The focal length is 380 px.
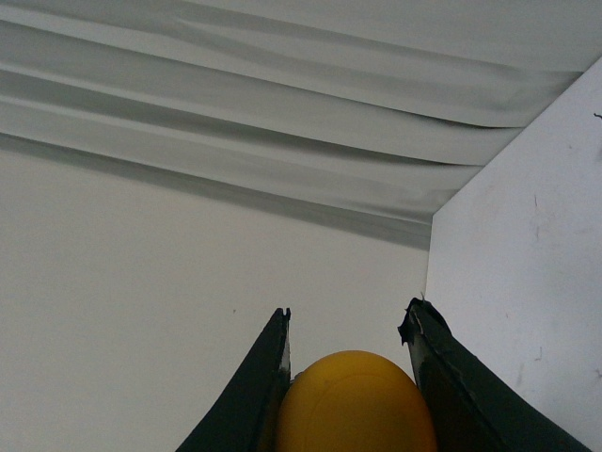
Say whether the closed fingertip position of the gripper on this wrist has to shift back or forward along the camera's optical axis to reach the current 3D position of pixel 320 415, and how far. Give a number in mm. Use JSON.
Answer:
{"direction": "back", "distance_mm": 25}

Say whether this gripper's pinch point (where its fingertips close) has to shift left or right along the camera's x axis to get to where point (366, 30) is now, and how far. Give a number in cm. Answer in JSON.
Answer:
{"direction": "right", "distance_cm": 6.8}

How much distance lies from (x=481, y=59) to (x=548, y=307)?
12.57 inches

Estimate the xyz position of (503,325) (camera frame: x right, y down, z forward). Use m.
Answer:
(0.299, 0.140, 0.550)

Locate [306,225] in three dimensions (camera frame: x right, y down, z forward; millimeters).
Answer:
(11, -13, 918)

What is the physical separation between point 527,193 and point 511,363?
24.7 cm

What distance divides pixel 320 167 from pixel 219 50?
324 mm

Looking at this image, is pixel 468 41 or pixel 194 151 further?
pixel 194 151

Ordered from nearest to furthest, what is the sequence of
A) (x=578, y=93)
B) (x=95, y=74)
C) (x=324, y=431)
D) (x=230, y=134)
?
(x=324, y=431) < (x=578, y=93) < (x=95, y=74) < (x=230, y=134)

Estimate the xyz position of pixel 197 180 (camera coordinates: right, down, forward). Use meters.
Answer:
(-0.260, -0.125, 0.930)

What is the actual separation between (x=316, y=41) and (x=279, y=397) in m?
0.48

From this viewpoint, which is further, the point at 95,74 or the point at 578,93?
the point at 95,74

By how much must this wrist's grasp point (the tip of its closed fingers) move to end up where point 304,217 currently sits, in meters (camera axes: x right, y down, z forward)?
(-0.001, -0.054, 0.823)

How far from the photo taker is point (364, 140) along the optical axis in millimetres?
653

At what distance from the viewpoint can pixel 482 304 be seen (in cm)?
62.1

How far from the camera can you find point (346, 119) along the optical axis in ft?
1.97

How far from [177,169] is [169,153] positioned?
0.07 m

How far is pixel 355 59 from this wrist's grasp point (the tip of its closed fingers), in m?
0.46

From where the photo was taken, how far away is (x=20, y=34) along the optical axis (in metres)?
0.54

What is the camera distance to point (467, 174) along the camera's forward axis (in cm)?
73.2

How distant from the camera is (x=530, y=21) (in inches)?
15.94

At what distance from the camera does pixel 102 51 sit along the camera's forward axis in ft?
1.76

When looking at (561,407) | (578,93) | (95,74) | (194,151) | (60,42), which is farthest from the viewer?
(194,151)

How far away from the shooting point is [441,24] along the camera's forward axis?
417 mm

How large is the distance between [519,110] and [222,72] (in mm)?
443

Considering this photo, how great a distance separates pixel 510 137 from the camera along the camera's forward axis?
614 millimetres

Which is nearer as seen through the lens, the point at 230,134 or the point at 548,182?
the point at 548,182
